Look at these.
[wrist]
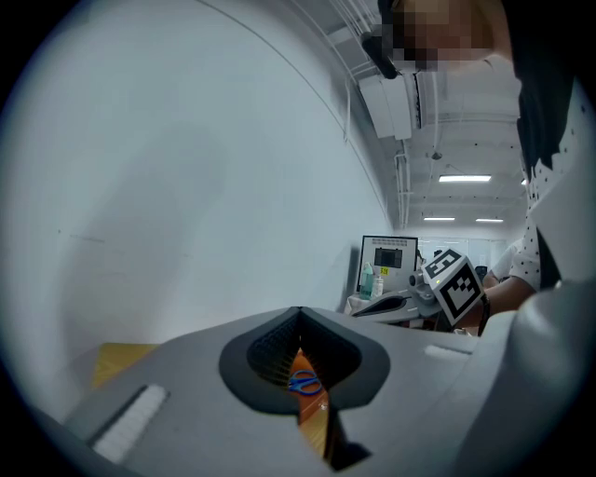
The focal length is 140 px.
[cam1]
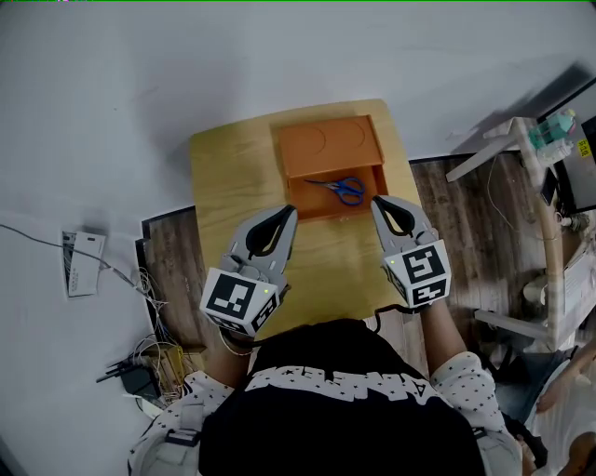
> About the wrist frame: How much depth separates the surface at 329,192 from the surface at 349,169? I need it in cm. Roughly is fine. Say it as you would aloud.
Thirty centimetres
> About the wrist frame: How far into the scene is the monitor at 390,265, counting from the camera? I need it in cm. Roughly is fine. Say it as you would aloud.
Ninety-four centimetres
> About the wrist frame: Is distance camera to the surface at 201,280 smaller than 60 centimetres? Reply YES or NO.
YES
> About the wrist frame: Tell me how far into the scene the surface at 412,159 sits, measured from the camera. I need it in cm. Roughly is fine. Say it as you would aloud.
Two hundred seventy-five centimetres
